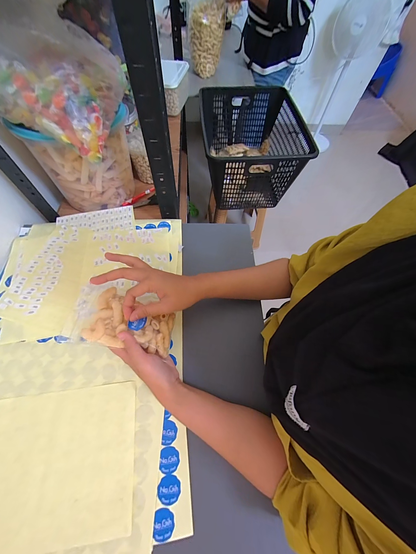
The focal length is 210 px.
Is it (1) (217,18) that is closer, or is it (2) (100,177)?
(2) (100,177)

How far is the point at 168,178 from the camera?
0.414 meters

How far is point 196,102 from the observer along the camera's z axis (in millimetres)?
1109

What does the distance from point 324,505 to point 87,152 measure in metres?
0.535

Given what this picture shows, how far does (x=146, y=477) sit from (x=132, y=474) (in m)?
0.019

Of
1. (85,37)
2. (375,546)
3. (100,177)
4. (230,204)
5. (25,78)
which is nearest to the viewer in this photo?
(375,546)

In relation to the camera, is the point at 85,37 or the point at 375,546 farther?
the point at 85,37

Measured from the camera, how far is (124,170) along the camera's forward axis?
490 millimetres

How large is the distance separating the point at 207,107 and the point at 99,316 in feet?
4.129

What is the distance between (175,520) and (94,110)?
0.586 metres

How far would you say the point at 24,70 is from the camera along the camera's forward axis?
29.3cm

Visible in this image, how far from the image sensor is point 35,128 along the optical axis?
342mm

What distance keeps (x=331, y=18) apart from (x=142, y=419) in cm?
250.8

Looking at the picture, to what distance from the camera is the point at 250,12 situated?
1077mm

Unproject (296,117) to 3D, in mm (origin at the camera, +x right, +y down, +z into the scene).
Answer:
(387, -696, 903)

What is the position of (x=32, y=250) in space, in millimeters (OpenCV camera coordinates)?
(-350, -54, 414)

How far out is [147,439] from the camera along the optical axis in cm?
28.8

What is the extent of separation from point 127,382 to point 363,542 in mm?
291

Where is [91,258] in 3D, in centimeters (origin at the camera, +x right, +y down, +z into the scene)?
(-22.8, -3.7, 40.4)

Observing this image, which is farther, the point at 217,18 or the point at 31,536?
the point at 217,18

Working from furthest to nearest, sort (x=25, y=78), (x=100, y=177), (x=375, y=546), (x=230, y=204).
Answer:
(x=230, y=204) > (x=100, y=177) > (x=25, y=78) > (x=375, y=546)

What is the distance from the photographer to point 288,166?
0.841 metres

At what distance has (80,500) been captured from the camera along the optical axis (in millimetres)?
255
